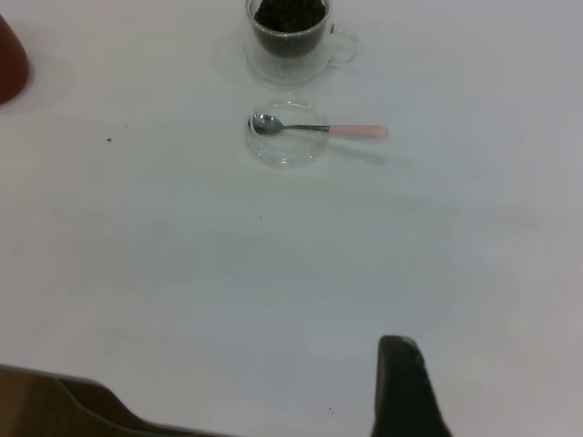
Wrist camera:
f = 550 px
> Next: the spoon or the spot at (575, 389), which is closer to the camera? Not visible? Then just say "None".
The spot at (575, 389)
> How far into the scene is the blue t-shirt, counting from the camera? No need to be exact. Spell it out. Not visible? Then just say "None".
None
